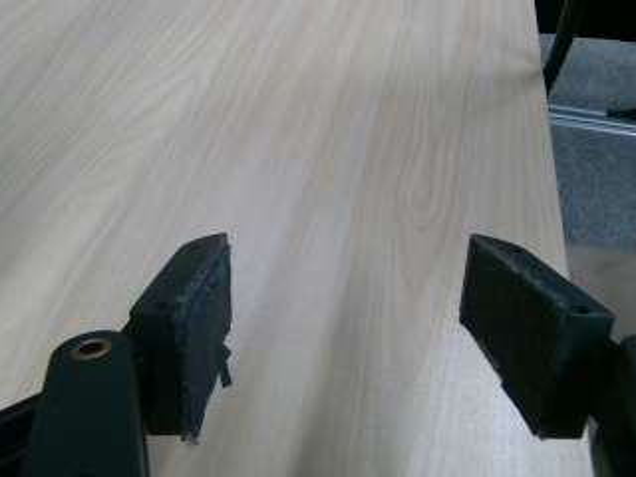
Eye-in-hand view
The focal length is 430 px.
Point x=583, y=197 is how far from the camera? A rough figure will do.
107cm

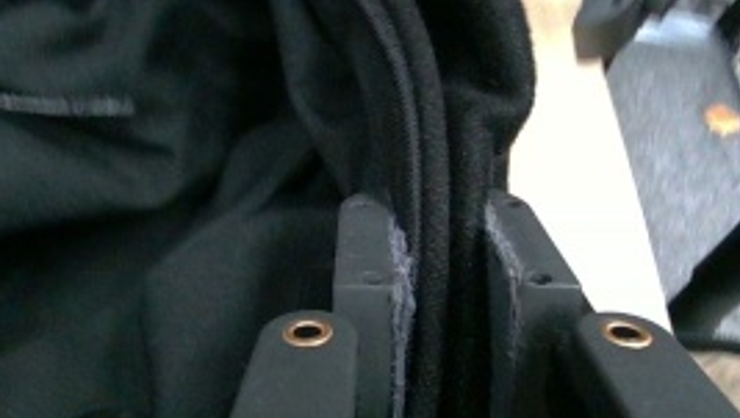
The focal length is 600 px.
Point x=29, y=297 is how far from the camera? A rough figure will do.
16cm

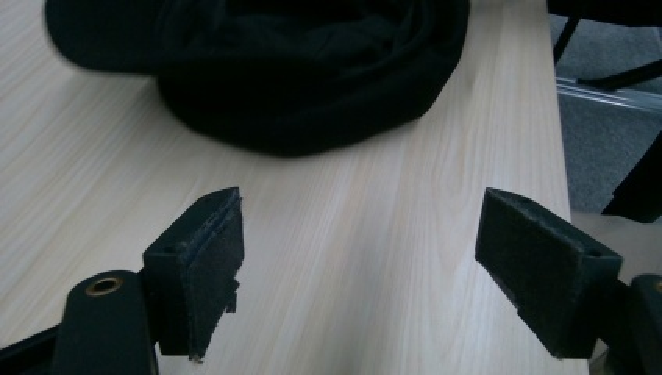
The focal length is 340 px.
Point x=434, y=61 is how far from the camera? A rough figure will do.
21cm

